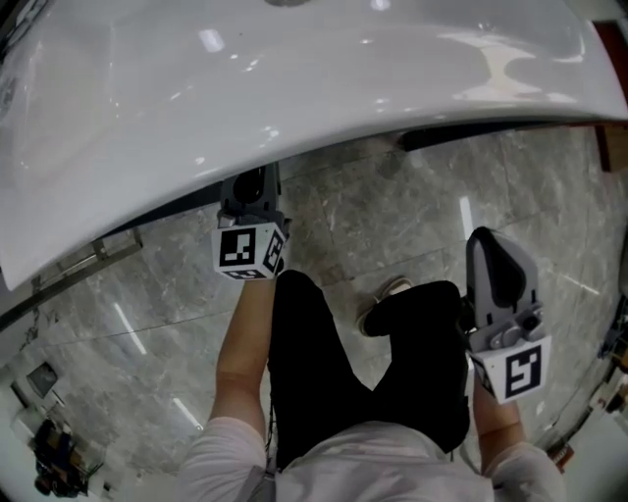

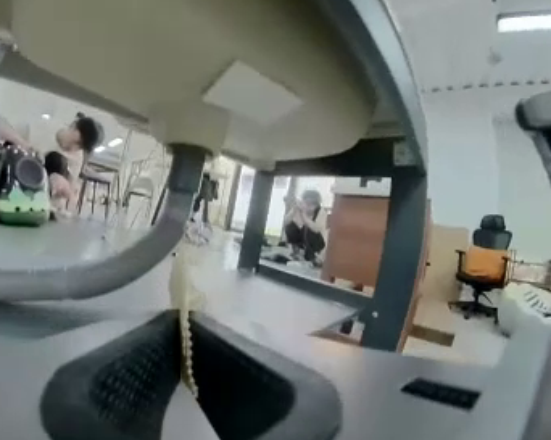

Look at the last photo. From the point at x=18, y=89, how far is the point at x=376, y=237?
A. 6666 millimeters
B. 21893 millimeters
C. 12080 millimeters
A

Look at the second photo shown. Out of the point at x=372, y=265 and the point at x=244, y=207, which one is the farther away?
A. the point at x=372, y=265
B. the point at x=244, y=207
B

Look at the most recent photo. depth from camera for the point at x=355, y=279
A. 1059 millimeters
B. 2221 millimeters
A

